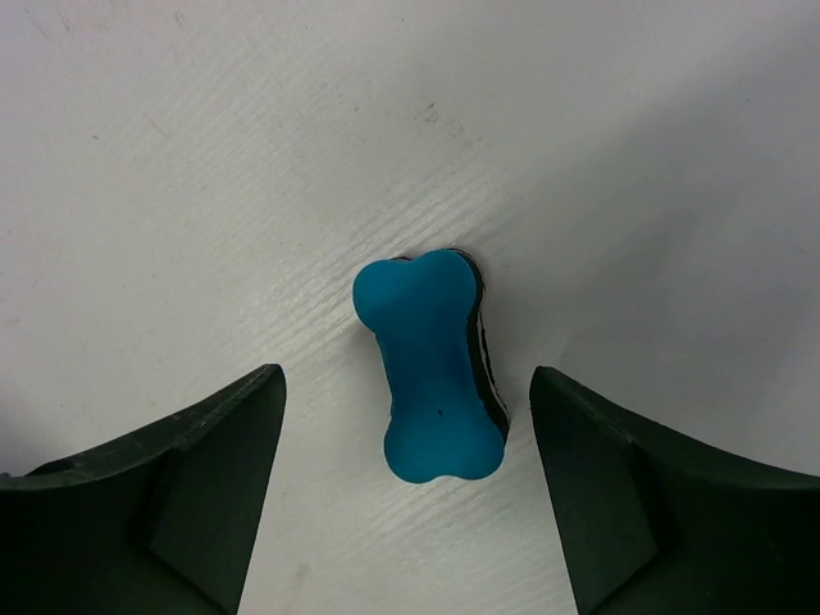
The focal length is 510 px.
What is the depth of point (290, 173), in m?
0.173
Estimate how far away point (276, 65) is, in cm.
16.8
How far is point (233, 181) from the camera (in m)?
0.178
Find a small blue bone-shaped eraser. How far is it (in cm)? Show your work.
Pixel: (429, 385)
Edges: (411, 259), (453, 476)
Size in the image = √((453 - 411)² + (476 - 259)²) = 221 px
Real size ≈ 6.5 cm
Depth = focal length × real size / size in the image = 510 × 6.5 / 221 = 15.0 cm
